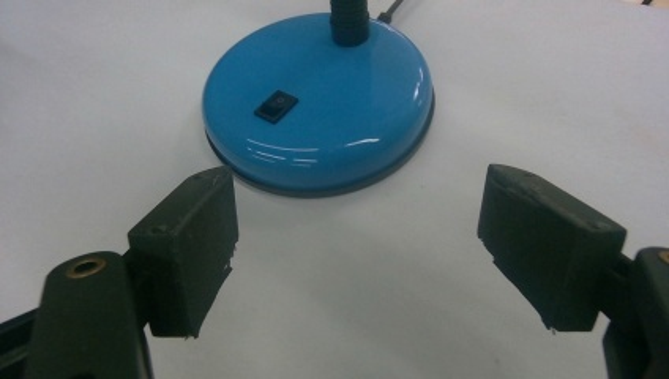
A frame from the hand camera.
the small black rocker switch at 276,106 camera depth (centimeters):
18.7
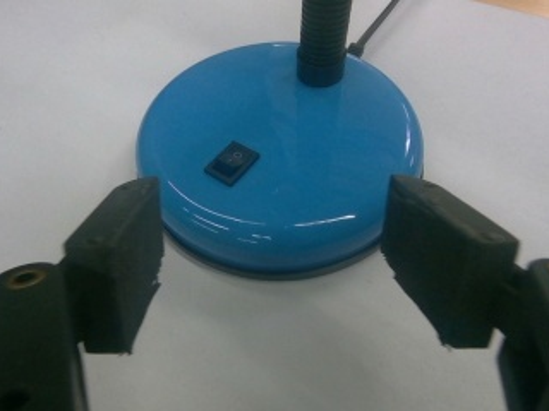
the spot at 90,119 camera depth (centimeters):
21.3
